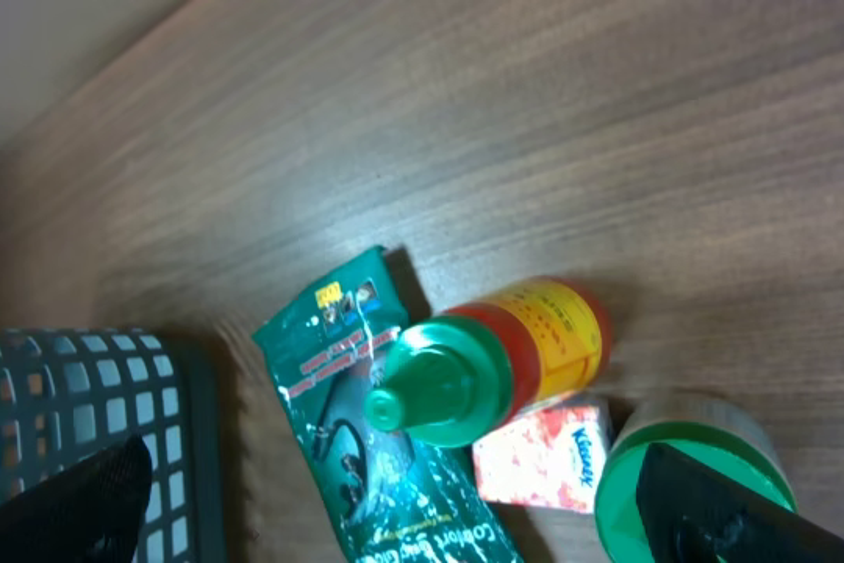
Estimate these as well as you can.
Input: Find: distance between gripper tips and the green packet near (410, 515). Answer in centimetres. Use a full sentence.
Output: The separation between the fingertips and the green packet near (410, 515) measures 25.1 cm.
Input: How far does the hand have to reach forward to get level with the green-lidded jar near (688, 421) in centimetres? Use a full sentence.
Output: Only counting the approach direction, the green-lidded jar near (688, 421) is forward of the fingertip plane by 8.4 cm.
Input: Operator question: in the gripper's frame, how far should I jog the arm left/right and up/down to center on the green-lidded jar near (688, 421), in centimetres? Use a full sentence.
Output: In the tool frame, pointing the fingers straight at the green-lidded jar near (688, 421) calls for a shift of 11.4 cm right and 6.0 cm down.
